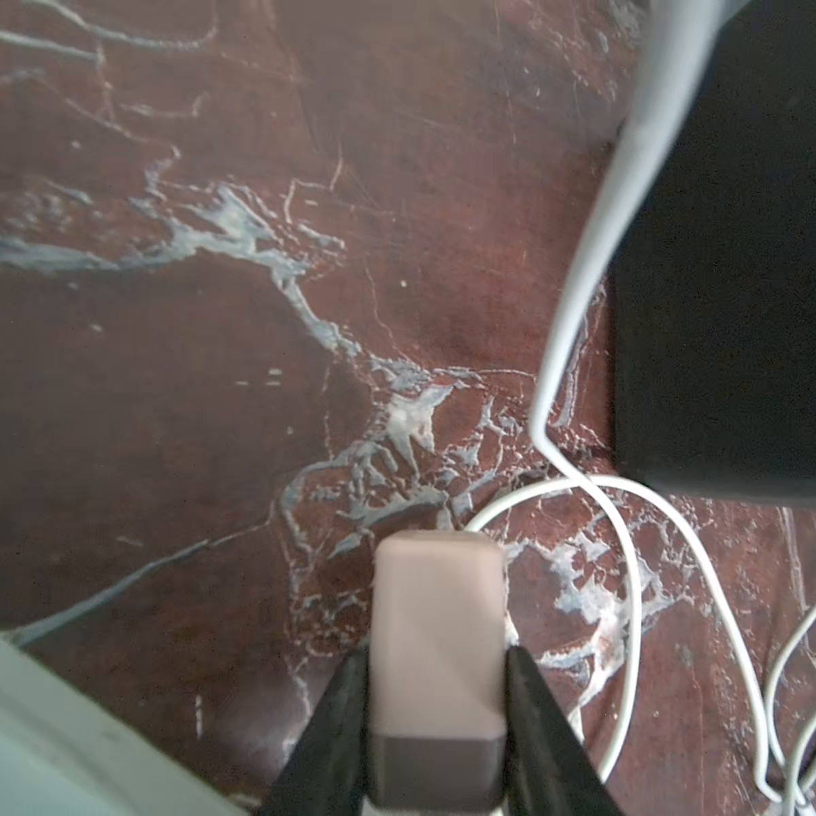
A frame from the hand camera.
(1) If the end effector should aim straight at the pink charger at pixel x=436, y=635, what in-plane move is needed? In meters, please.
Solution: About 0.001 metres to the right and 0.014 metres up.
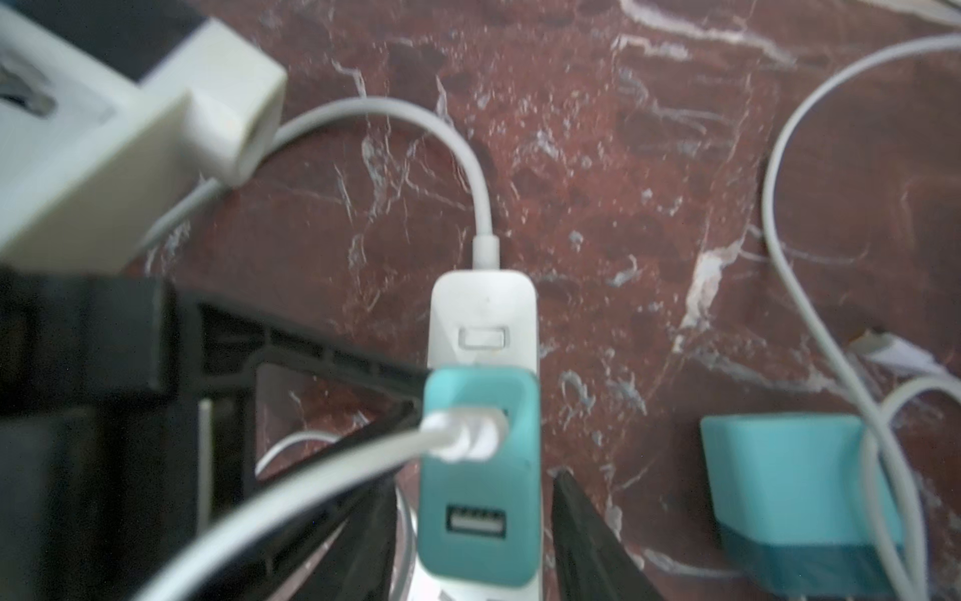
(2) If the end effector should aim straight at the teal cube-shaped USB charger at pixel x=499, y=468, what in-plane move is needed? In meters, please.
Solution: About 0.006 metres to the right and 0.016 metres up.
